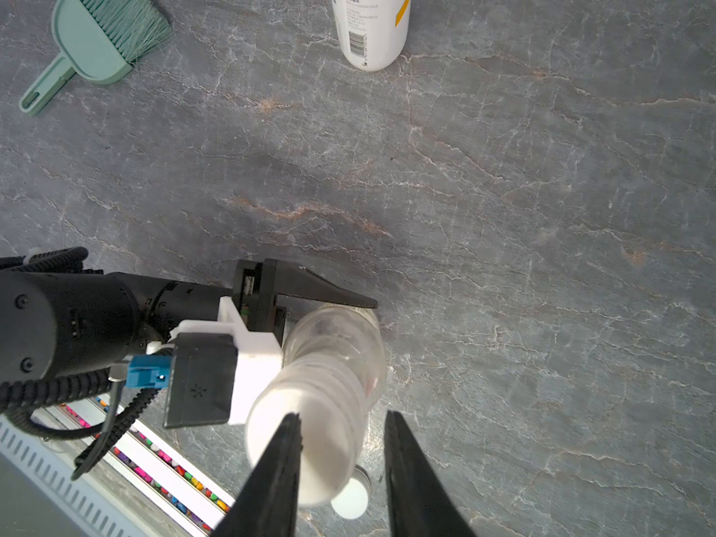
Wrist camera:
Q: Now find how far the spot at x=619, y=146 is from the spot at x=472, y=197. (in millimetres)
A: Straight line: 137 millimetres.
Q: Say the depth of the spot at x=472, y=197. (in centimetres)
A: I'd say 29.8 centimetres.
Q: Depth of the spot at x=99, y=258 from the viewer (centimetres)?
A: 32.0 centimetres.
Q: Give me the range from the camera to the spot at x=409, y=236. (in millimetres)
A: 301 millimetres, roughly.
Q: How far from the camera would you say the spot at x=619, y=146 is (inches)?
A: Looks like 11.5 inches.
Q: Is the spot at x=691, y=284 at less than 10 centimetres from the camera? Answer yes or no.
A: No.
